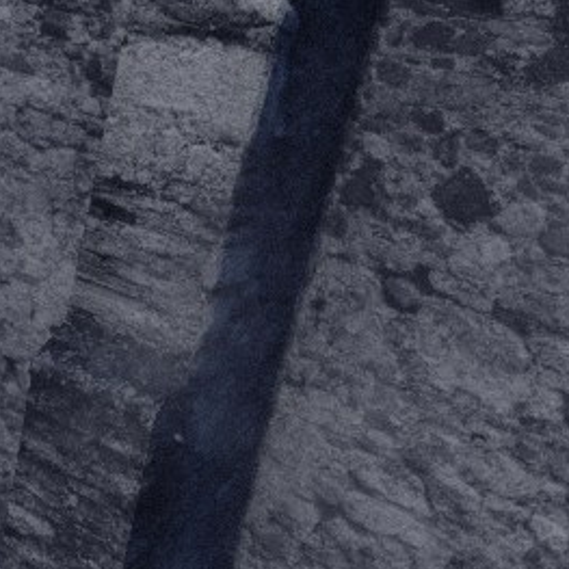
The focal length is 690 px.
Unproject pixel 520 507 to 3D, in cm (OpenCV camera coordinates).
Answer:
(115, 107, 341)

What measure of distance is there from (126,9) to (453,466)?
3053 mm

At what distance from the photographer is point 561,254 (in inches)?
125

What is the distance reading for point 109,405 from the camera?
107 inches

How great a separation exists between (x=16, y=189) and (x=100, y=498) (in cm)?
232

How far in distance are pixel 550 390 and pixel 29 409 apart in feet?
7.64

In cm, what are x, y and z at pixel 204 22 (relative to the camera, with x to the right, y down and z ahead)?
(-30, -98, 253)

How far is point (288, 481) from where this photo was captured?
12.7 ft

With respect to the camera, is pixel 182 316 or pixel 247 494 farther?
pixel 247 494

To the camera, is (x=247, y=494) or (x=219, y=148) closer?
(x=219, y=148)

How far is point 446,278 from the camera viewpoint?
11.1ft

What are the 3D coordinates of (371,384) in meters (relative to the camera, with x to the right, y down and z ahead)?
(0.45, 0.50, 3.62)

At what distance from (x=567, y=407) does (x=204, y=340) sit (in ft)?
5.72

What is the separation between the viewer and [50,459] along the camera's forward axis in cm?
289

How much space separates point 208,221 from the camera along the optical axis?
2632 millimetres

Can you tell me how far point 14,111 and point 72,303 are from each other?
1.95 metres

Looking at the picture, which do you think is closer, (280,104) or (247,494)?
(280,104)

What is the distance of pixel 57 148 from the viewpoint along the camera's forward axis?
419 cm

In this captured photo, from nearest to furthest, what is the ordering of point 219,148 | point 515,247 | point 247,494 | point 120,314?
point 219,148, point 120,314, point 515,247, point 247,494

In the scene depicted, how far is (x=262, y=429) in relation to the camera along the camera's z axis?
12.8ft

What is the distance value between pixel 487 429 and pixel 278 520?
1.30 metres

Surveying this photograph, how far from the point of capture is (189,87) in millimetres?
2586

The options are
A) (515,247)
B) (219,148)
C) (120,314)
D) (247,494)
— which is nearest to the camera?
(219,148)
